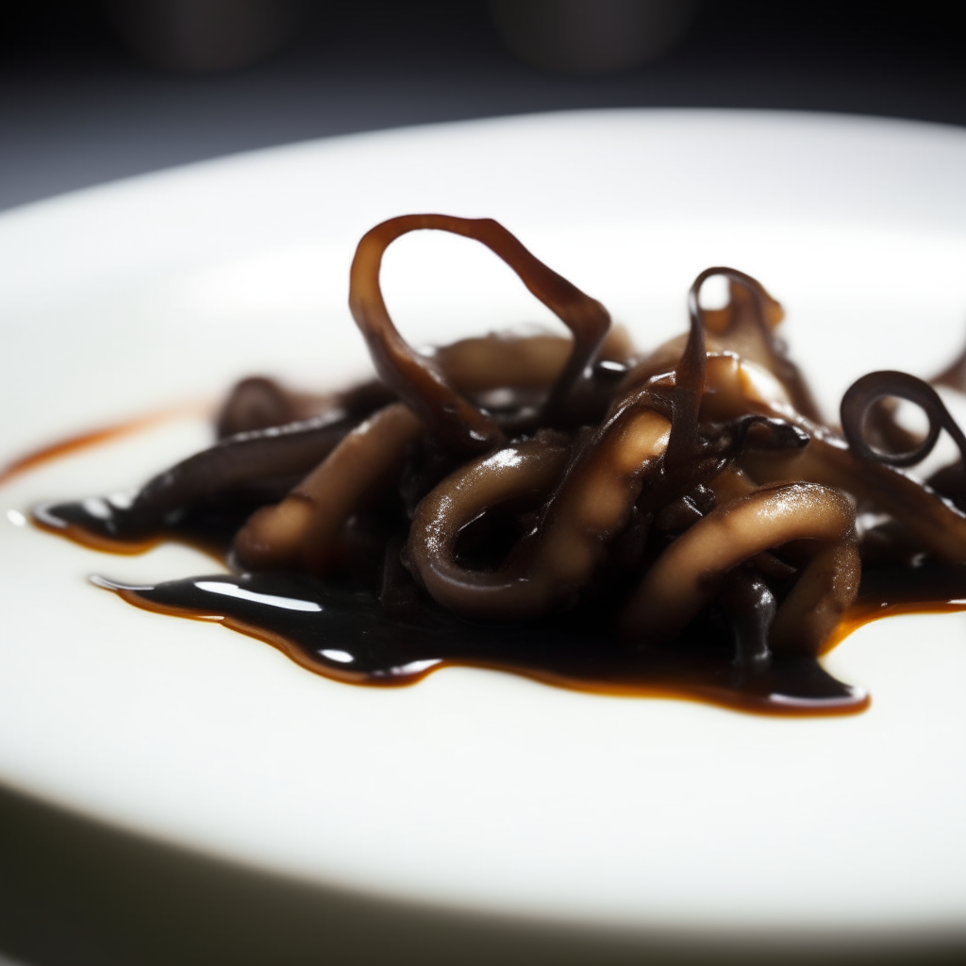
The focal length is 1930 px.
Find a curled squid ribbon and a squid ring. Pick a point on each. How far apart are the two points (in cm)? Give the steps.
Curled squid ribbon: at (428, 373), depth ~ 28.1 cm
Squid ring: at (558, 526), depth ~ 26.0 cm
Difference in the image plane ~ 2.8 cm
Depth difference = 28.1 - 26.0 = 2.1 cm
Distance = sqrt(difference in the image plane**2 + depth difference**2) = sqrt(2.8**2 + 2.1**2) = 3.5 cm
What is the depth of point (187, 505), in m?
0.307
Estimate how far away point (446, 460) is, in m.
0.283
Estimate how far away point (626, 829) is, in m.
0.226
